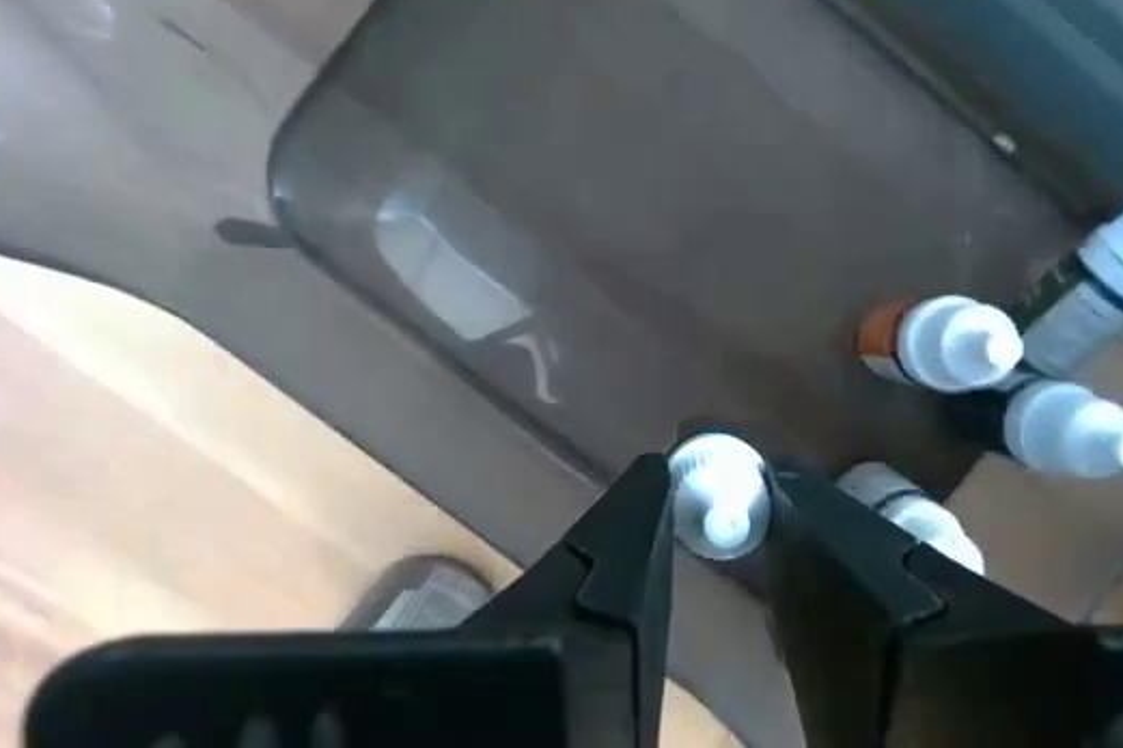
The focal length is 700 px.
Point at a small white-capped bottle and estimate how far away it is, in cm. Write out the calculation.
Location: (943, 345)
Opposite edges: (939, 298), (939, 391)
Size in pixels = 391 - 298 = 93 px
True size: about 1.7 cm
Depth = focal length * true size / size in pixels = 700 * 1.7 / 93 = 12.8 cm
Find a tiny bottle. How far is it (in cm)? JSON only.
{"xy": [1087, 298], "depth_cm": 13.9}
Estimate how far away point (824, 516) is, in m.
0.082
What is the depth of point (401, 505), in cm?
16.1
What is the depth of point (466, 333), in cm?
16.0
